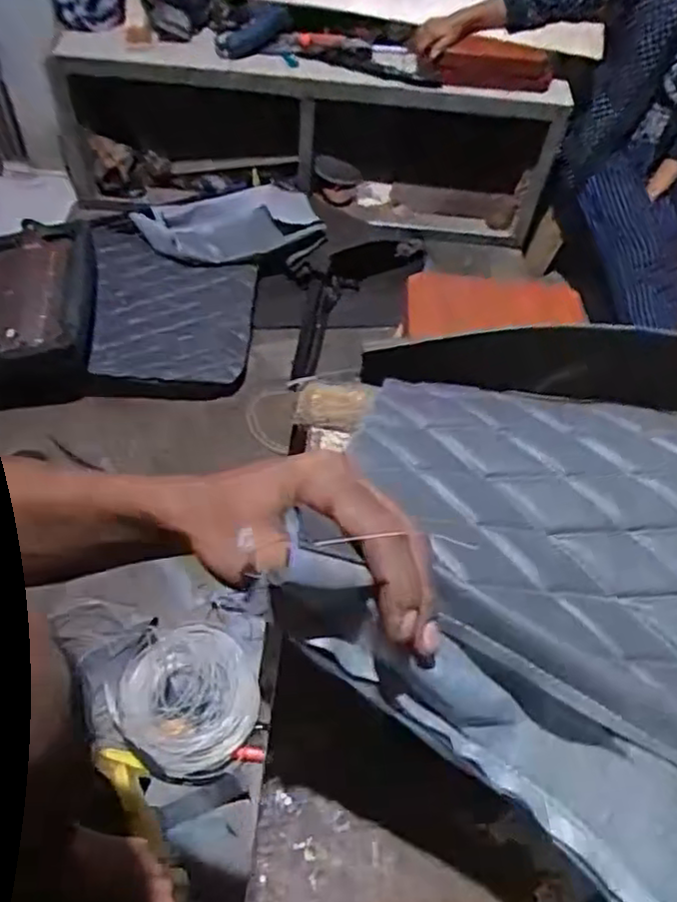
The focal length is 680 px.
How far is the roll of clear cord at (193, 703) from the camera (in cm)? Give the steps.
Edges: (183, 625), (183, 781)
Real size ≈ 25.1 cm
Apparent size = 781 − 625 = 156 px
Depth = focal length × real size / apparent size = 680 × 25.1 / 156 = 109.4 cm
